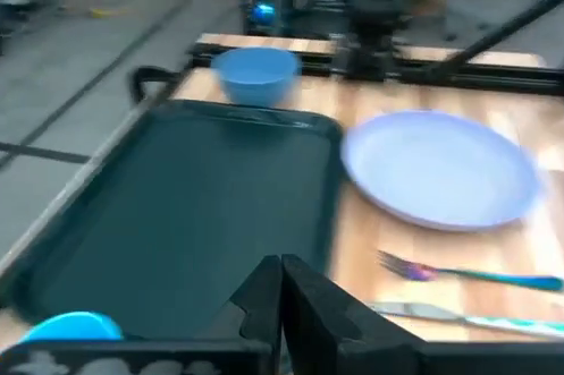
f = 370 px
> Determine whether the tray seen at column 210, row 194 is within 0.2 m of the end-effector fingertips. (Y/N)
N.
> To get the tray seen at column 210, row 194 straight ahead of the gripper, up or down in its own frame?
Down.
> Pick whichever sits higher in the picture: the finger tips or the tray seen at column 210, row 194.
The tray seen at column 210, row 194.
